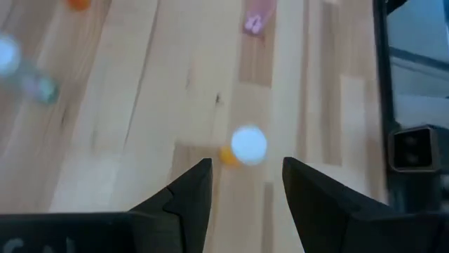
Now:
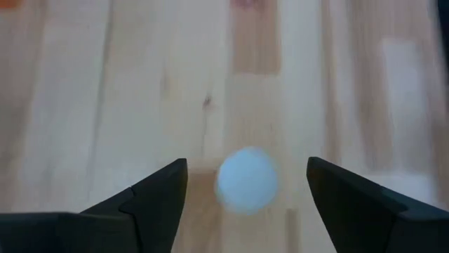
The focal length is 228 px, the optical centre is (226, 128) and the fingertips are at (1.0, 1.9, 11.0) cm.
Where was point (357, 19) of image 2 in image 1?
[326, 57]
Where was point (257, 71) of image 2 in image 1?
[255, 82]
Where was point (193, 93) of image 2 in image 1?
[208, 92]
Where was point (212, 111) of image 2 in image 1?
[220, 107]
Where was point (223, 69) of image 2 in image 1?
[231, 78]
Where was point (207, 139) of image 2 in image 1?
[215, 127]
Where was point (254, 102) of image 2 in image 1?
[250, 104]
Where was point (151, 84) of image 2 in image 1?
[177, 81]
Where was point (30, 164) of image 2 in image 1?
[82, 128]
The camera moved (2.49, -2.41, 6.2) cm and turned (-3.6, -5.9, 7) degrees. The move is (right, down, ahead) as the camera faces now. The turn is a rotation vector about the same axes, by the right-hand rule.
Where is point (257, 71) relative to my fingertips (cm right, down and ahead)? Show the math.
In image 1: (255, 82)
Lens distortion: small
Without the rotation = (255, 82) rotated by (3.6, 5.9, -7) degrees = (273, 61)
Parallax in x = 273 - 257 = 16 px
Pixels from centre = 273 - 226 = 47 px
Depth = (focal length * move right - pixels from centre * move ahead) / parallax = (228 * 2.49 - 47 * 6.2) / 16 = (567.72 - 291.4) / 16 = 276.32 / 16 = 17.3 cm
Right of the camera = (x - centre x) * depth / focal length = (257 - 226) * 17.3 / 228 = 2.4 cm
Down from the camera = (y - centre y) * depth / focal length = (71 - 128) * 17.3 / 228 = -4.3 cm
Offset = (right, down, depth) - fingertips = (2.4, -4.3, 17.3) - (1.0, 1.9, 11.0) = (1.4, -6.2, 6.3) cm
Is that point where the fingertips would close? no
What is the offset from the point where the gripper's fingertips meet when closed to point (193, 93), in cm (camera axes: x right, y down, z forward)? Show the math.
In image 1: (208, 92)
Lens distortion: small
Without the rotation = (208, 92) rotated by (3.6, 5.9, -7) degrees = (226, 78)
Parallax in x = 226 - 193 = 33 px
Pixels from centre = 226 - 226 = 0 px
Depth = (focal length * move right - pixels from centre * move ahead) / parallax = (228 * 2.49 - 0 * 6.2) / 33 = (567.72 - 0) / 33 = 567.72 / 33 = 17.2 cm
Right of the camera = (x - centre x) * depth / focal length = (193 - 226) * 17.2 / 228 = -2.5 cm
Down from the camera = (y - centre y) * depth / focal length = (93 - 128) * 17.2 / 228 = -2.6 cm
Offset = (right, down, depth) - fingertips = (-2.5, -2.6, 17.2) - (1.0, 1.9, 11.0) = (-3.5, -4.5, 6.2) cm
Is that point where the fingertips would close? no
